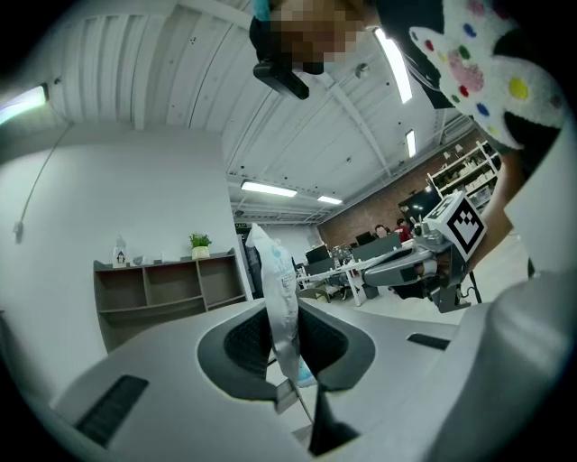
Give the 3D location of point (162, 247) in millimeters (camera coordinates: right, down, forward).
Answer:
(-584, 81, 503)

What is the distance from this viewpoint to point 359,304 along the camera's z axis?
1.789 m

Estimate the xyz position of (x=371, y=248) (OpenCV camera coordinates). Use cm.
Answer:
(108.6, 23.5, 159.1)

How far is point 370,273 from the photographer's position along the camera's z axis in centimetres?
17.9

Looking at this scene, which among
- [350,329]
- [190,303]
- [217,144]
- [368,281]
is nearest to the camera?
[350,329]

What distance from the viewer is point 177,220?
0.587 m

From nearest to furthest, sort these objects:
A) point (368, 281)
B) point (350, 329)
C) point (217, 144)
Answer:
point (350, 329)
point (368, 281)
point (217, 144)

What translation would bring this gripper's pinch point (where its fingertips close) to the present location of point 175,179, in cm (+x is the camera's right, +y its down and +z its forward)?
(-65.9, -35.1, 52.1)

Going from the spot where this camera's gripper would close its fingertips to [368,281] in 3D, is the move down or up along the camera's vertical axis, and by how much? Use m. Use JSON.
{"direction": "down", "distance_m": 0.024}

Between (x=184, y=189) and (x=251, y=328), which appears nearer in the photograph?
(x=251, y=328)

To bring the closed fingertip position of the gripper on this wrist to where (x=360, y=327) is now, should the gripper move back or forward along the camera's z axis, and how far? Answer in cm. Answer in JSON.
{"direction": "back", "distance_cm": 5.0}

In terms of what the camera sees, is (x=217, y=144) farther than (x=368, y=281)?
Yes

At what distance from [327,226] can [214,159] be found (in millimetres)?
3830

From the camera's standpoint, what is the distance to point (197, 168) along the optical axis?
75.6cm

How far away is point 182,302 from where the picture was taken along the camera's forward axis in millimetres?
482

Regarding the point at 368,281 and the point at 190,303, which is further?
the point at 190,303

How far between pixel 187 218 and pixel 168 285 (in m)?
0.349

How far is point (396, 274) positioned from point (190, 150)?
46.89 inches

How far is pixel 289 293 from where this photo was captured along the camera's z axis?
0.088 metres

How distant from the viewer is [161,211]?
21.26 inches

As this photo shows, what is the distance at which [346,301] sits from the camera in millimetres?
2044

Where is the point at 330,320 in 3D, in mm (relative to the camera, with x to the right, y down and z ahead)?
(26, 55, 72)

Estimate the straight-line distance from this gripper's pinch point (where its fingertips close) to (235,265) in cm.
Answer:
70.3

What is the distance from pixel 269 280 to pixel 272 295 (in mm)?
11

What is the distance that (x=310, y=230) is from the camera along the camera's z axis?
3962 millimetres

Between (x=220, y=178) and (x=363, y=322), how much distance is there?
3.393 feet

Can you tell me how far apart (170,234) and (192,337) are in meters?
0.725
